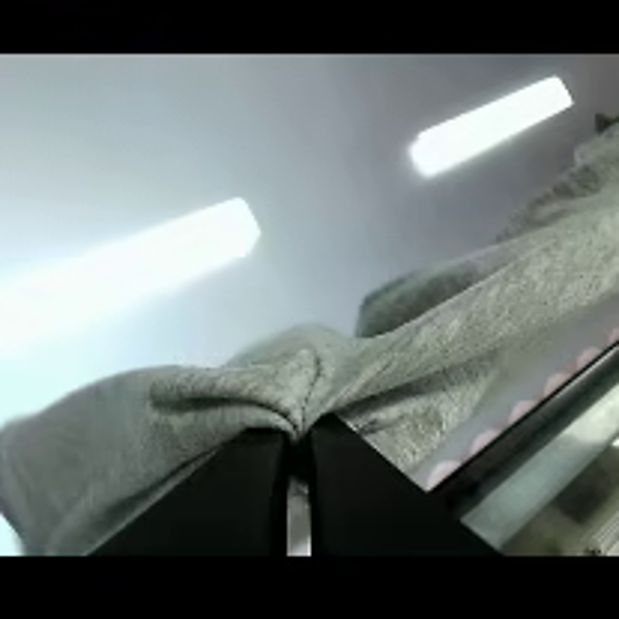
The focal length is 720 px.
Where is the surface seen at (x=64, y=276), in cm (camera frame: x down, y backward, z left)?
(-2.3, -50.9, 17.5)

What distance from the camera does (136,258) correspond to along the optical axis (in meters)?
0.54

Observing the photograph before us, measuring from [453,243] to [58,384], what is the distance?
1.265ft

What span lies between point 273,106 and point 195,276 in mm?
180

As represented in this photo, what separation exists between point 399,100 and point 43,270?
38.3 centimetres

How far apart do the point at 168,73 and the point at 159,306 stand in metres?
0.20

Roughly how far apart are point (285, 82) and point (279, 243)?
6.15 inches

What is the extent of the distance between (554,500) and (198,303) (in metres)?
0.36

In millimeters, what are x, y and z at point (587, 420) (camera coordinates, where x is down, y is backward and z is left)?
(105, -685, -264)

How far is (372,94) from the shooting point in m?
0.69

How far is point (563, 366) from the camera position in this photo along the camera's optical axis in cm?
71.6

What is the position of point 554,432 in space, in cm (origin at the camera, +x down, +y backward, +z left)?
(11.4, -67.0, -22.7)

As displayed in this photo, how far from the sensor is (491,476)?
629mm

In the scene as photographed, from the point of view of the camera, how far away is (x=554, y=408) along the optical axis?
2.275 ft

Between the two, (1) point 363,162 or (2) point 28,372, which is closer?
(2) point 28,372

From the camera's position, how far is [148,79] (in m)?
0.58

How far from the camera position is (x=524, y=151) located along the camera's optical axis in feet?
2.53

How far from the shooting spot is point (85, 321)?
507mm

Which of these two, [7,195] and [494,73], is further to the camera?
[494,73]

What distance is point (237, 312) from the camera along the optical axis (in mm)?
562
